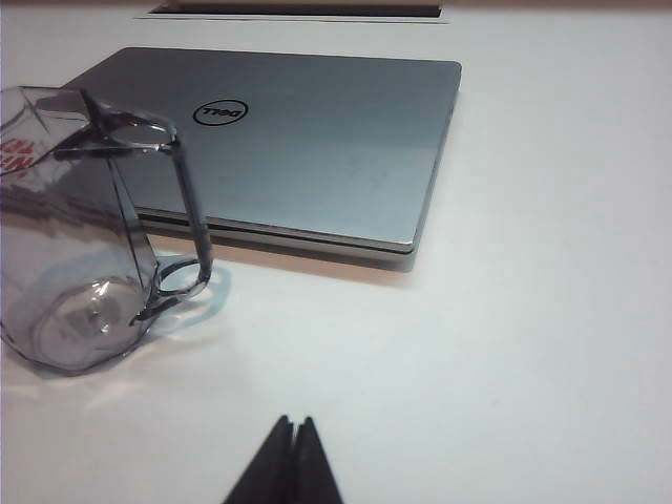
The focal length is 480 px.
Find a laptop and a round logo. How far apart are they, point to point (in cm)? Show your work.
Laptop: at (314, 146), depth ≈ 30.6 cm
Round logo: at (219, 112), depth ≈ 34.9 cm
Offset across the image ≈ 7.9 cm
Depth offset = 34.9 - 30.6 = 4.3 cm
Distance = sqrt(offset across the image^2 + depth offset^2) = sqrt(7.9^2 + 4.3^2) = 9.0 cm
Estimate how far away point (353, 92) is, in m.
0.360
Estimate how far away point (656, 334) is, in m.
0.209
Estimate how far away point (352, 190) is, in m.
0.269
